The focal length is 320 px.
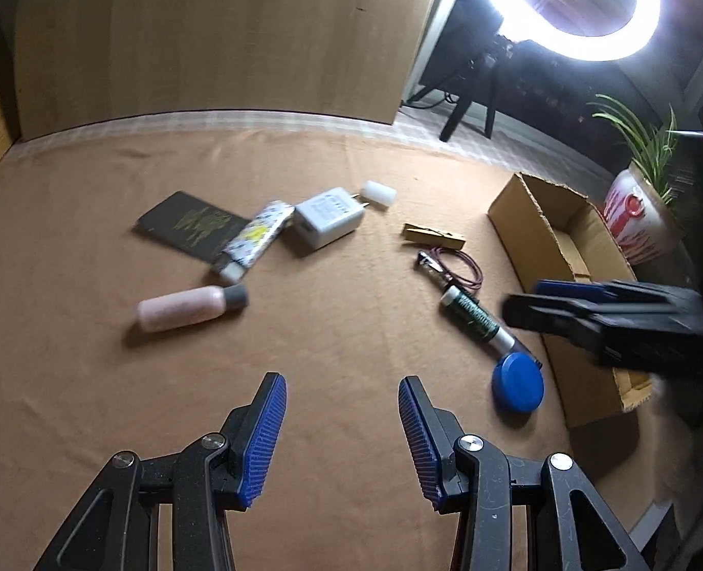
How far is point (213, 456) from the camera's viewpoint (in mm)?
68

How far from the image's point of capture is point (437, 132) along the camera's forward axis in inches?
16.74

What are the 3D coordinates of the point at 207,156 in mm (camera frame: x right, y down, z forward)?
(-138, -127, 266)

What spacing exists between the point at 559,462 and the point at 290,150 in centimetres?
32.3

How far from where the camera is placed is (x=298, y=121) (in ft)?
1.120

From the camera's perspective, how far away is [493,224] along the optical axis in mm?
324

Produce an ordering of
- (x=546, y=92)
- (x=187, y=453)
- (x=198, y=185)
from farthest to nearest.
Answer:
(x=546, y=92) > (x=198, y=185) > (x=187, y=453)

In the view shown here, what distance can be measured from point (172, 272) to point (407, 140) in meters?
0.327

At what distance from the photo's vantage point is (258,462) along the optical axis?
0.076m

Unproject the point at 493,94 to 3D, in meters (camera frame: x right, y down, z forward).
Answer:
(0.235, -0.314, 0.410)

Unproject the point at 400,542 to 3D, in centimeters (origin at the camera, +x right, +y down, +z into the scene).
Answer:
(3.1, 15.3, 14.1)

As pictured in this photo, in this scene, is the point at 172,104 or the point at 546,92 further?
the point at 546,92

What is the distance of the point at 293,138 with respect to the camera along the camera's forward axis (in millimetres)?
311

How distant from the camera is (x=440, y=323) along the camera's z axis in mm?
234

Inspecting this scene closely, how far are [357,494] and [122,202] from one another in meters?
0.288

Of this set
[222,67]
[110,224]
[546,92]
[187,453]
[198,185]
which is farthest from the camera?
[546,92]

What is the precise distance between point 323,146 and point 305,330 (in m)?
0.212

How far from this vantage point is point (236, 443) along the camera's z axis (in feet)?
0.247

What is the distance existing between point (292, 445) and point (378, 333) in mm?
95

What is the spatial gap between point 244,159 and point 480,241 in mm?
247

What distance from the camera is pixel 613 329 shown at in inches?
3.40

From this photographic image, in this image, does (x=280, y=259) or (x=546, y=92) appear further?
(x=546, y=92)

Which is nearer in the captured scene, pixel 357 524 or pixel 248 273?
pixel 357 524
